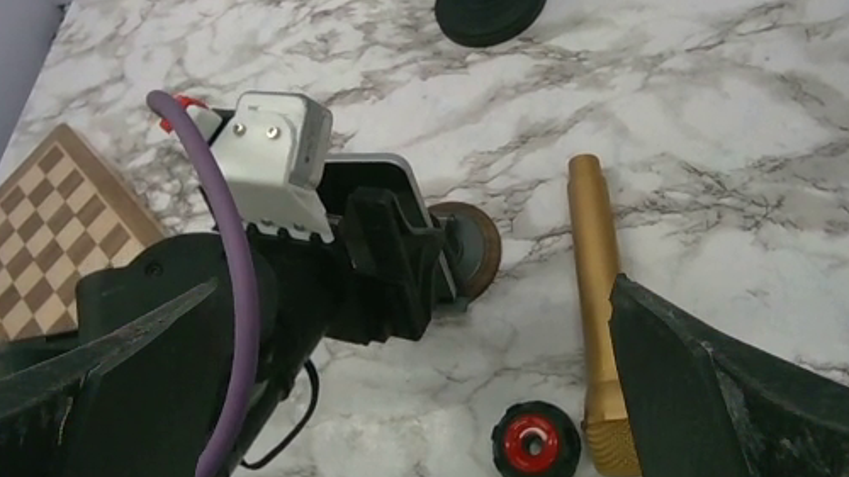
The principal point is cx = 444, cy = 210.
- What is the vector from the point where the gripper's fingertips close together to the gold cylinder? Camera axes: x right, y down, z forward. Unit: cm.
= [10.6, 11.4, 25.9]
